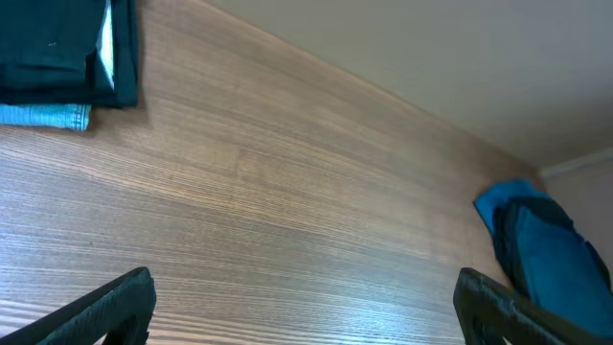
> Estimate how far the dark cloth located at (52, 70) sits to the left or right of the gripper tips. Tell me briefly.
It comes to 23.3 cm left.
> Tool tip moves 30 cm along its heading. Still short of the dark cloth located at (52, 70) afterwards? Answer yes or no.
No.
> Is it an upward or downward move in the gripper's image to point at the dark cloth located at (52, 70)? Tell me briefly.
Up in the wrist-cam view.
